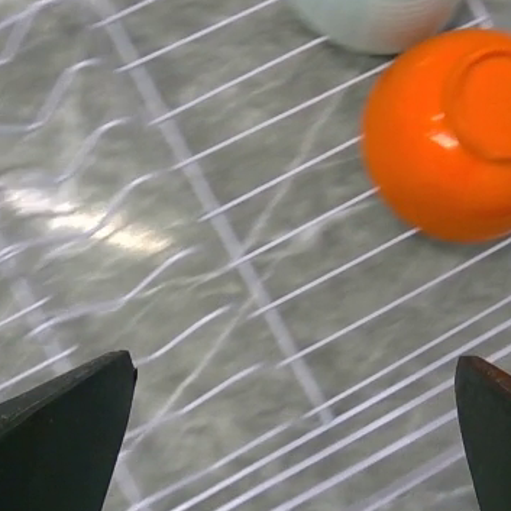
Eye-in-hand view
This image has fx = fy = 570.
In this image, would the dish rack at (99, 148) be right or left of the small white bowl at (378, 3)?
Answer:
left
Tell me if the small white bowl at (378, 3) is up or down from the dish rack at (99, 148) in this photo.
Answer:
up
